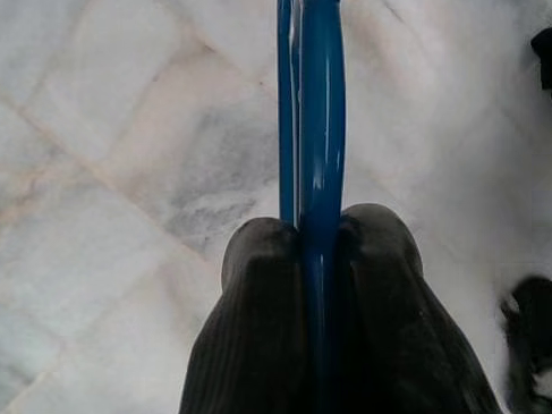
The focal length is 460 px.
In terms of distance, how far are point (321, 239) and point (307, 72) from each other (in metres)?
0.03

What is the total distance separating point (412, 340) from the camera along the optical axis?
5.9cm

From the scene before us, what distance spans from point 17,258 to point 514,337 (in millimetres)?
722

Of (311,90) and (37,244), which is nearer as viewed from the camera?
(311,90)

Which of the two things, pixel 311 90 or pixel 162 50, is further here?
pixel 162 50

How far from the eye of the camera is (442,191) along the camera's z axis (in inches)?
25.59

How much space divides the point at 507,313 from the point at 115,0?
2.356 feet

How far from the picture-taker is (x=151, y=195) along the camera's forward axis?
66.7 centimetres

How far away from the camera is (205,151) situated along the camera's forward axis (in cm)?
66.3

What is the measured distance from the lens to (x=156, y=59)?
0.67 meters

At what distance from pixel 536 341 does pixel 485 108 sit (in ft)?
1.07

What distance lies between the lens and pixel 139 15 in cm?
66.6

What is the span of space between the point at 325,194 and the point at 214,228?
59.0 centimetres

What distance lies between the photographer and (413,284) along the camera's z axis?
6.7 centimetres

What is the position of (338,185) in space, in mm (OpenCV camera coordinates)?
(11, -4, 84)

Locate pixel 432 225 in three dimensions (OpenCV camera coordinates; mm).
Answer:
(222, 26, 651)

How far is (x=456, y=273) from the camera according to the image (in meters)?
0.65

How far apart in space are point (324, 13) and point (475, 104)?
63.6 centimetres

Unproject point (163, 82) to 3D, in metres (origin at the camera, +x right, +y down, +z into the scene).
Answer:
(-0.161, -0.179, 0.665)

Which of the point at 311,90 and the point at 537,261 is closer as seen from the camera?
the point at 311,90

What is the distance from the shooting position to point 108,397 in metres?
0.67
